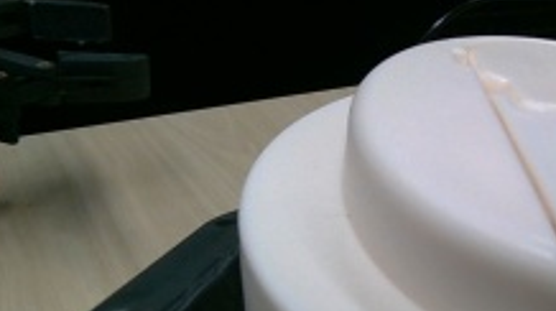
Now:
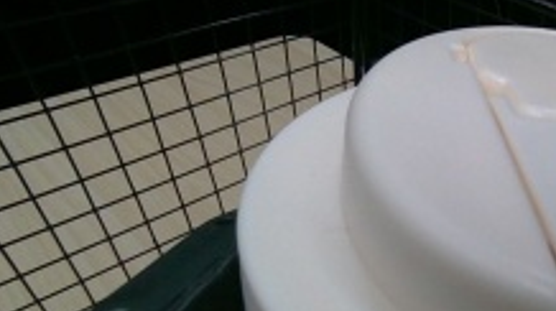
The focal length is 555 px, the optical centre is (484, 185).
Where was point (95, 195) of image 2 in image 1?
hidden
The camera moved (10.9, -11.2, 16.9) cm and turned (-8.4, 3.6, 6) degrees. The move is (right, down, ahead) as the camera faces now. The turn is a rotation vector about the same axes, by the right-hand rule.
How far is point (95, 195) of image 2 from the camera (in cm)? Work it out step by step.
In image 1: hidden, so can't triangulate
Depth by eye ≈ 32.1 cm
